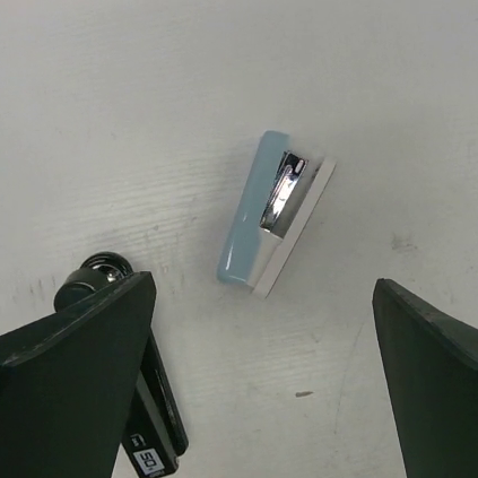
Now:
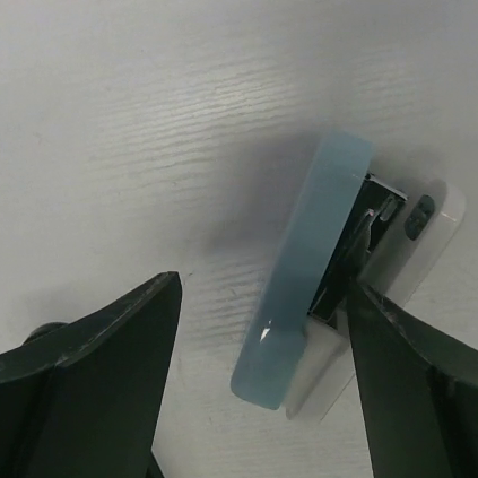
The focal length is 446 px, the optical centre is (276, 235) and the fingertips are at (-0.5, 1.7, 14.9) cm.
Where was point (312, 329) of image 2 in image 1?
[263, 232]
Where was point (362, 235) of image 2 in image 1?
[284, 181]
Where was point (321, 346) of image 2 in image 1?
[268, 242]
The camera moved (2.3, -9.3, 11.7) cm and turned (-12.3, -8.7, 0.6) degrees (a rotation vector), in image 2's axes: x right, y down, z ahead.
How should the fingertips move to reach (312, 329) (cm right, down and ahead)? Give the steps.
Match in image 1: (263, 232)
Lens distortion: small
Corrected for the turn = (263, 232) rotated by (12.3, 8.7, -0.6) degrees = (331, 134)
Disparity in y = 134 - 329 = -195 px
Pixels from centre = 134 - 235 = -101 px
Depth = (focal length · move down - pixels from centre · move ahead) / disparity = (446 · (-9.3) - (-101) · 11.7) / (-195) = (-4147.8 - (-1181.7)) / (-195) = -2966.1 / (-195) = 15.2 cm
Right of the camera = (x - centre x) · depth / focal length = (312 - 276) · 15.2 / 446 = 1.2 cm
Down from the camera = (y - centre y) · depth / focal length = (329 - 235) · 15.2 / 446 = 3.2 cm
From the fingertips = (right, down, depth) - fingertips = (1.2, 3.2, 15.2) - (-0.5, 1.7, 14.9) = (1.7, 1.5, 0.3) cm
Between the fingers? maybe
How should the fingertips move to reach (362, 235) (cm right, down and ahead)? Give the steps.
Match in image 1: (284, 181)
Lens distortion: small
Corrected for the turn = (284, 181) rotated by (12.3, 8.7, -0.6) degrees = (354, 77)
Disparity in y = 77 - 235 = -158 px
Pixels from centre = 77 - 235 = -158 px
Depth = (focal length · move down - pixels from centre · move ahead) / disparity = (446 · (-9.3) - (-158) · 11.7) / (-158) = (-4147.8 - (-1848.6)) / (-158) = -2299.2 / (-158) = 14.6 cm
Right of the camera = (x - centre x) · depth / focal length = (362 - 276) · 14.6 / 446 = 2.8 cm
Down from the camera = (y - centre y) · depth / focal length = (235 - 235) · 14.6 / 446 = 0.0 cm
From the fingertips = (right, down, depth) - fingertips = (2.8, 0.0, 14.6) - (-0.5, 1.7, 14.9) = (3.3, -1.7, -0.3) cm
Between the fingers? maybe
